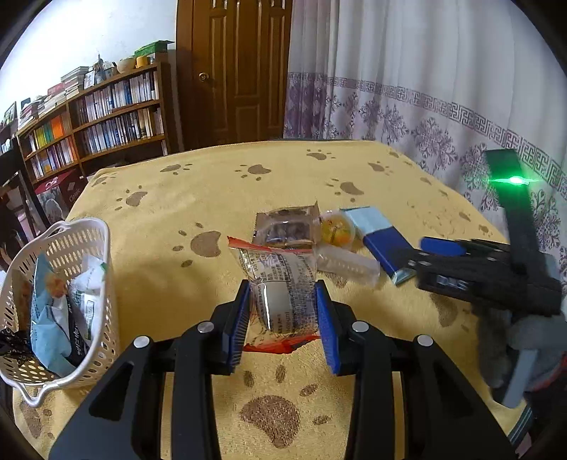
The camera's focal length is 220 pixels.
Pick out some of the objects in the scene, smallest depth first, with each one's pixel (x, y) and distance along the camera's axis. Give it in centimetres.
1. wooden bookshelf: [164, 102], 112.2 cm
2. book: [158, 122], 116.6 cm

